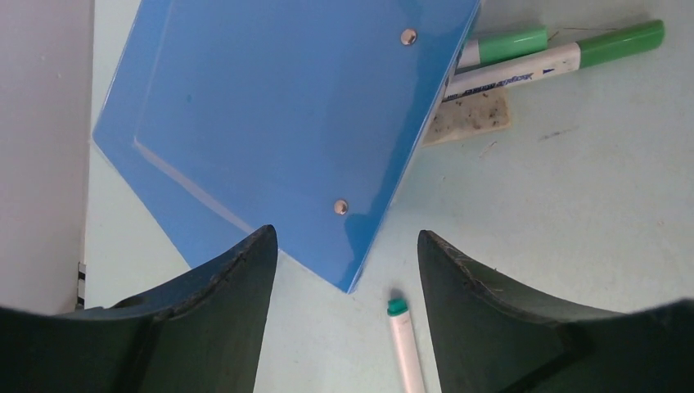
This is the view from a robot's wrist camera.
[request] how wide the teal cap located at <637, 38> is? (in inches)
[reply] approx. 0.5 inches
